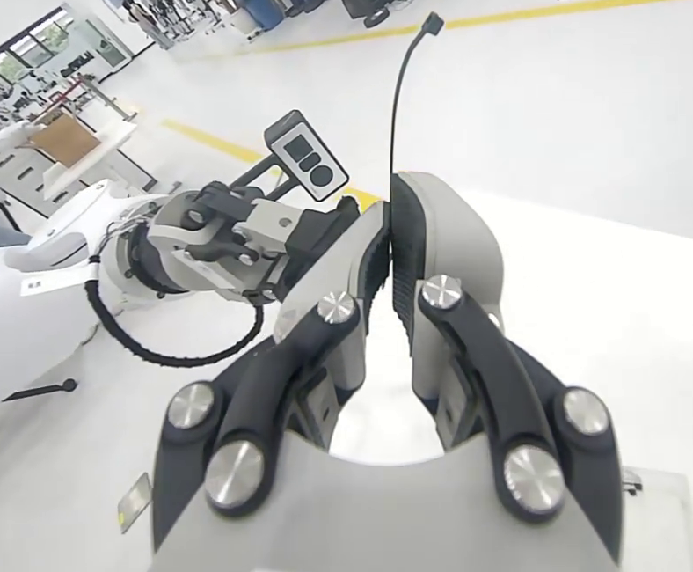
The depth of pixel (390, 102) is 2.20 m.
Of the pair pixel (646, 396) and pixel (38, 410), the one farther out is pixel (38, 410).
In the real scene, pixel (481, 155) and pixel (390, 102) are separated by 0.90 m, point to point.
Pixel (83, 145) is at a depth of 2.39 m.
